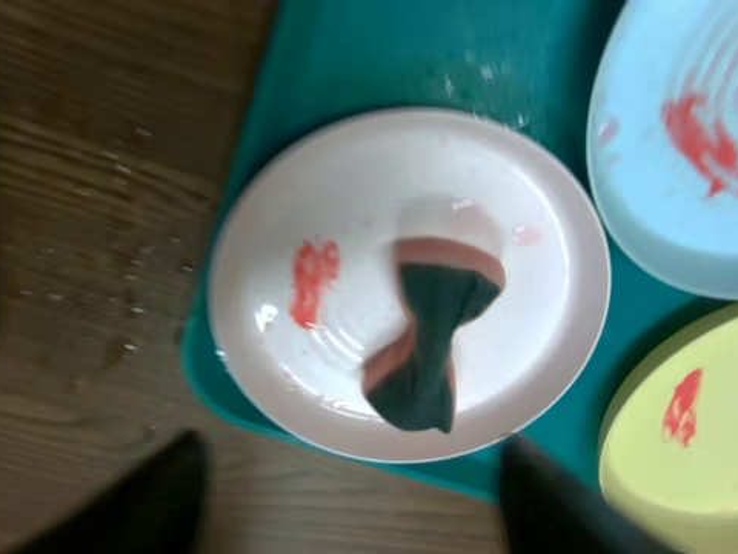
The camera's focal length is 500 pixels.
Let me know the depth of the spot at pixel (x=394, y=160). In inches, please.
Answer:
Around 8.7 inches.
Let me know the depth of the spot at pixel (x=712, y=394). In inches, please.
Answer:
Around 11.3 inches.
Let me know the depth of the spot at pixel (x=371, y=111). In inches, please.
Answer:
Around 8.5 inches.
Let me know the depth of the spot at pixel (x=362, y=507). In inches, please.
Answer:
Around 12.9 inches.
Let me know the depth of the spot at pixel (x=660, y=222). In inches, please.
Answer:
Around 9.3 inches.
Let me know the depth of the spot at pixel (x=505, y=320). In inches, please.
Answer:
Around 10.2 inches.
